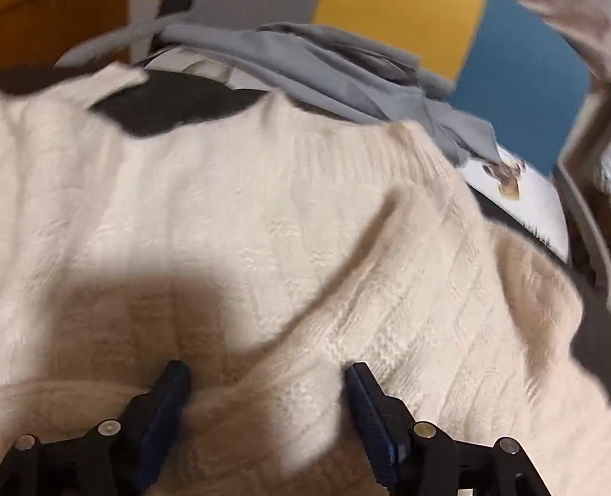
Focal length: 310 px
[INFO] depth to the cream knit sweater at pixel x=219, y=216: 157 mm
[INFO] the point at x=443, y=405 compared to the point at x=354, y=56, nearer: The point at x=443, y=405
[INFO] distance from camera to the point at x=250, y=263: 145 mm
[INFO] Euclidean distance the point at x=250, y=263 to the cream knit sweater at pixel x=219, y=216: 32 mm
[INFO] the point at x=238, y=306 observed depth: 129 mm
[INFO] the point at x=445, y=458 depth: 59 mm
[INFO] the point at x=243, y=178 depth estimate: 175 mm
